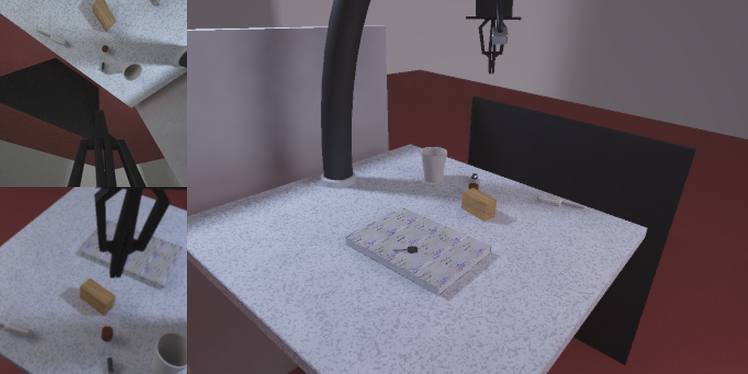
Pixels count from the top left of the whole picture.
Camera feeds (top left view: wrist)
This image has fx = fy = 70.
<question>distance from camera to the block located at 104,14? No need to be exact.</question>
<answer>About 9 inches.</answer>
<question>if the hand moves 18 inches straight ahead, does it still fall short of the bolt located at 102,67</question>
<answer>No.</answer>
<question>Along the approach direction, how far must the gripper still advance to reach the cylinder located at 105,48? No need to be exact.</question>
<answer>About 11 inches.</answer>
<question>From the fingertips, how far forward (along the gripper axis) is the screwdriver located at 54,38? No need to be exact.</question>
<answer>About 11 inches.</answer>
